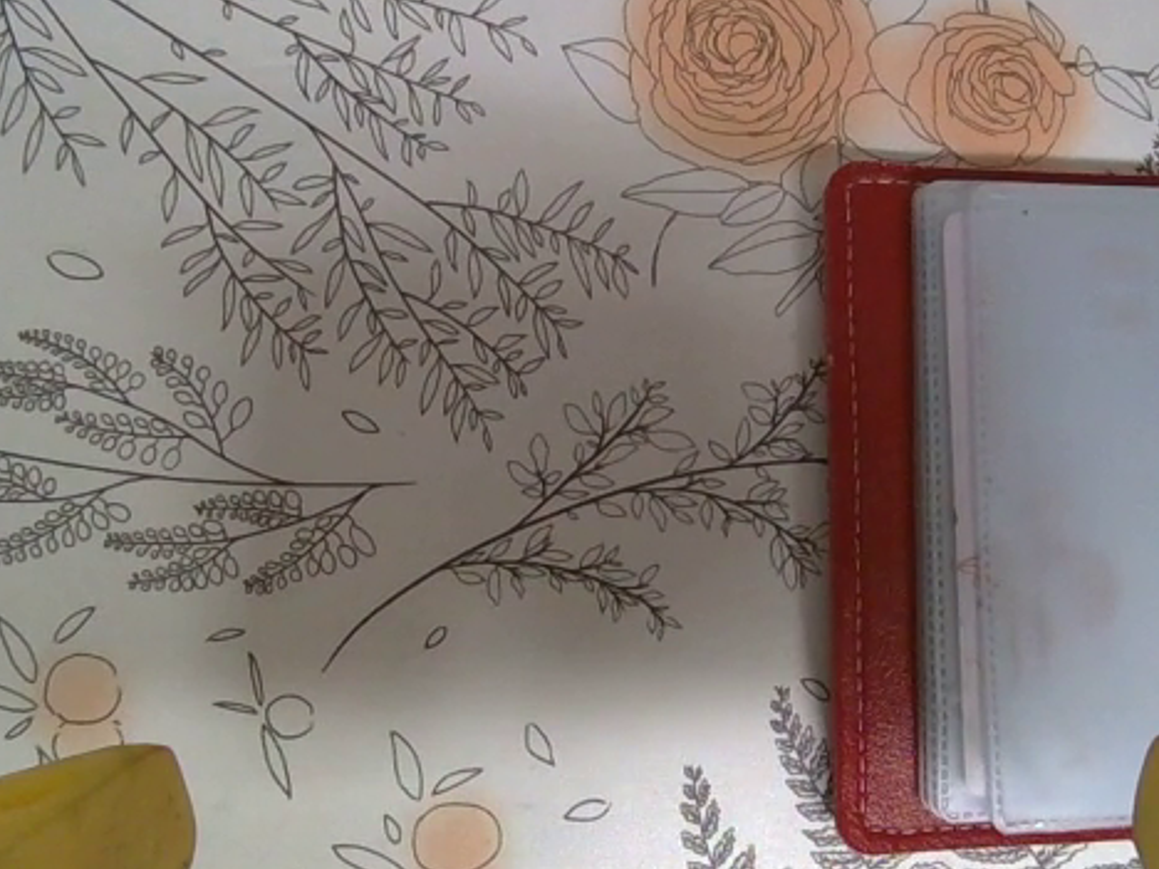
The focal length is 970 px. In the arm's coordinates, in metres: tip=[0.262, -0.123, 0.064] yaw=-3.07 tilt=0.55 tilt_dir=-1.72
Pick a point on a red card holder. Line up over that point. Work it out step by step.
Red card holder: pixel (882, 818)
Spot straight below the gripper: (617, 688)
Offset right in the picture ≈ 0.039 m
Offset up in the picture ≈ -0.020 m
Picture right, in the arm's axes = (cos(yaw), sin(yaw)) = (cos(-3.07), sin(-3.07)) = (-0.997, -0.072)
Picture up, in the arm's axes = (-sin(yaw), cos(yaw)) = (0.072, -0.997)
Move = offset right * picture right + offset up * picture up = 0.039 * (-0.997, -0.072) + (-0.020) * (0.072, -0.997) = (-0.040, 0.017) m
Goal = tip + move = (0.262, -0.123) + (-0.040, 0.017) = (0.222, -0.106) m
Distance to move = sqrt((-0.040)^2 + 0.017^2) = 0.043 m
Lined up to begin with (within 0.02 m)? 0.043 >= 0.02, so no
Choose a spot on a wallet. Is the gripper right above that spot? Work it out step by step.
Wallet: pixel (1130, 417)
Spot straight below the gripper: (617, 688)
Offset right in the picture ≈ 0.080 m
Offset up in the picture ≈ 0.039 m
Picture right, in the arm's axes = (cos(yaw), sin(yaw)) = (cos(-3.07), sin(-3.07)) = (-0.997, -0.072)
Picture up, in the arm's axes = (-sin(yaw), cos(yaw)) = (0.072, -0.997)
Move = offset right * picture right + offset up * picture up = 0.080 * (-0.997, -0.072) + 0.039 * (0.072, -0.997) = (-0.077, -0.045) m
Goal = tip + move = (0.262, -0.123) + (-0.077, -0.045) = (0.185, -0.168) m
Distance to move = sqrt((-0.077)^2 + (-0.045)^2) = 0.089 m
Lined up (within 0.02 m)? 0.089 >= 0.02, so no
